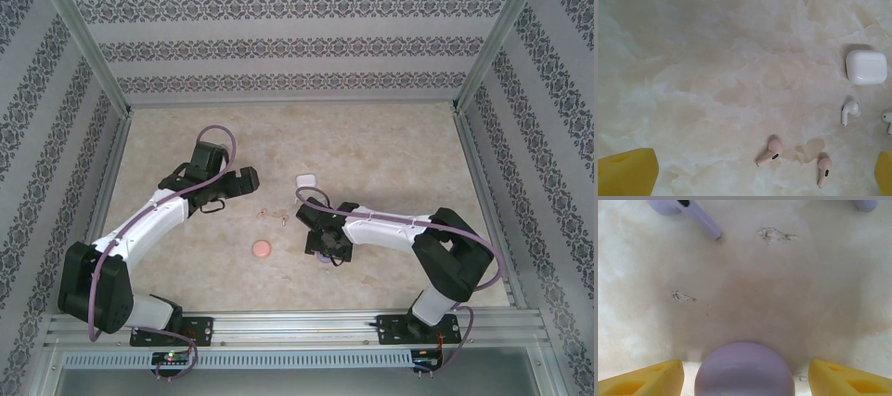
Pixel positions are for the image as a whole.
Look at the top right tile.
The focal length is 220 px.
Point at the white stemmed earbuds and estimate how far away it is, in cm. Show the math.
Pixel: (849, 110)
Edge pixels: (841, 118), (858, 105)
Size in the image = √((858 - 841)² + (118 - 105)²) = 21 px
True size ≈ 2.6 cm
Depth = focal length × true size / size in the image = 220 × 2.6 / 21 = 27.2 cm
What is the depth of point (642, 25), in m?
0.202
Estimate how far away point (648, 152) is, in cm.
8.9
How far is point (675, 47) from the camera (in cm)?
21.1
